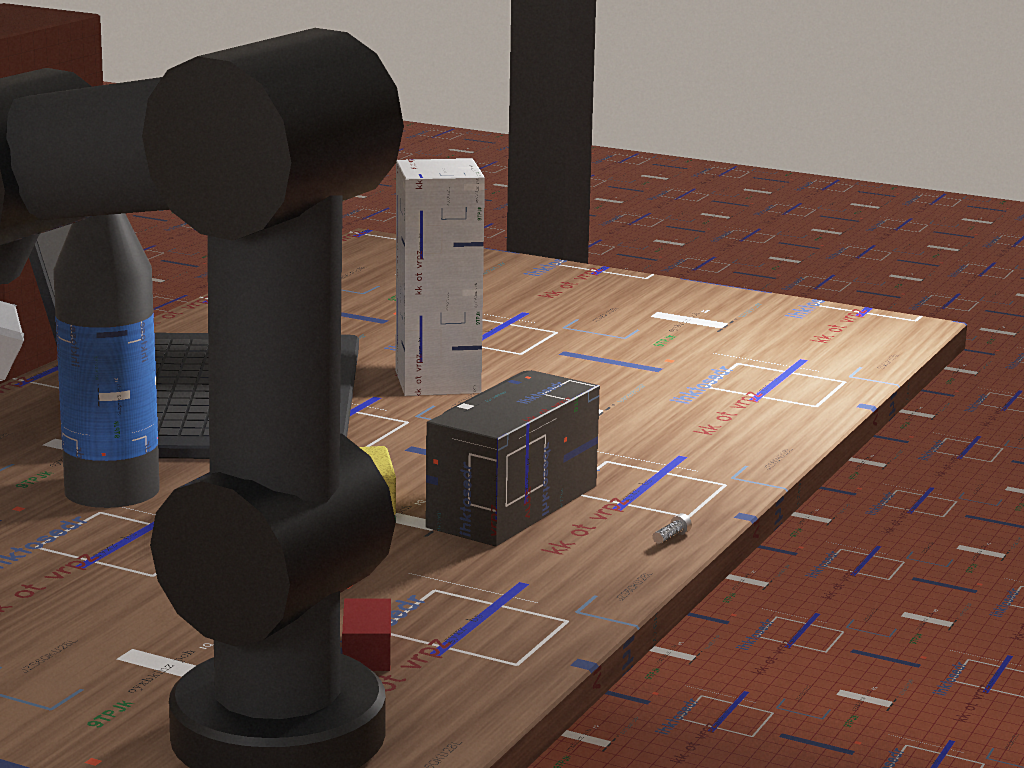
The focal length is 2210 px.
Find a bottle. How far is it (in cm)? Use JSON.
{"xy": [106, 364], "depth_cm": 171.9}
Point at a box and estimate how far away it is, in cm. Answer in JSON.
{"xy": [439, 276], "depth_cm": 198.9}
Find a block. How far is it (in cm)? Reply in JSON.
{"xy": [368, 632], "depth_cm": 148.7}
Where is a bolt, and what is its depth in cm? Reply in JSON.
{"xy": [673, 528], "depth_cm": 171.2}
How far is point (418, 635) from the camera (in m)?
1.548
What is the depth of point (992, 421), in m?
4.370
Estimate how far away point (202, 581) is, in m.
1.320
